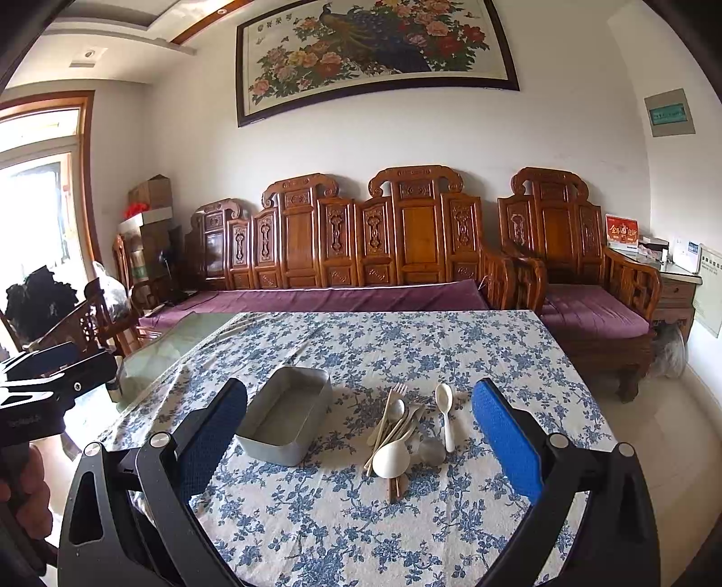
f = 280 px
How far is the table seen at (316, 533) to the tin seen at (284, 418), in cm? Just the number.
25.0
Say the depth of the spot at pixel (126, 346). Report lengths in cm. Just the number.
170.5
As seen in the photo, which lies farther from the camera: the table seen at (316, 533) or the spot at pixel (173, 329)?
spot at pixel (173, 329)
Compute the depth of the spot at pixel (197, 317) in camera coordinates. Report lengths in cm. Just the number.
105.9
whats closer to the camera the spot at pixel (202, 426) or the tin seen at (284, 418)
spot at pixel (202, 426)
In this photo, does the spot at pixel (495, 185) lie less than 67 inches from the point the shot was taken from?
yes
